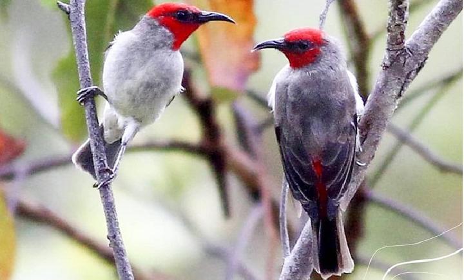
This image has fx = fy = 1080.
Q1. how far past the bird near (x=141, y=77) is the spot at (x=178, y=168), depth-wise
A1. About 17.3 cm.

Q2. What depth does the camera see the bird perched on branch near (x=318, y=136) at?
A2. About 45.6 cm.

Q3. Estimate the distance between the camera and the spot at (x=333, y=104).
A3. About 45.9 cm.

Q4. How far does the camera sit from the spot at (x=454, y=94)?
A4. About 62.5 cm.

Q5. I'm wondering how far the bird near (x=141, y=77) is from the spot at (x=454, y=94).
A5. About 24.0 cm.

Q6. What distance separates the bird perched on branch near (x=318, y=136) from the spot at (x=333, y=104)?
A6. About 1.6 cm.

